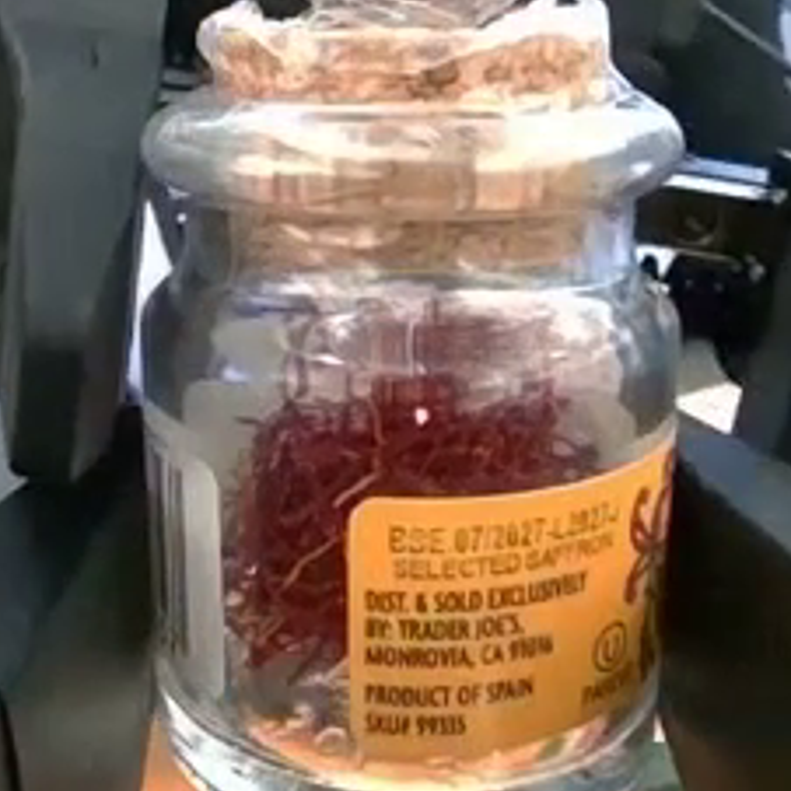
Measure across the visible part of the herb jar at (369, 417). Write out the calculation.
True size: about 3.5 cm
Edges: (147, 414), (672, 422)
Size in pixels = sqrt((672 - 147)^2 + (422 - 414)^2) = 525 px
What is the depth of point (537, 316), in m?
0.07
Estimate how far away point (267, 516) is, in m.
0.07
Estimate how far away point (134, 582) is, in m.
0.09
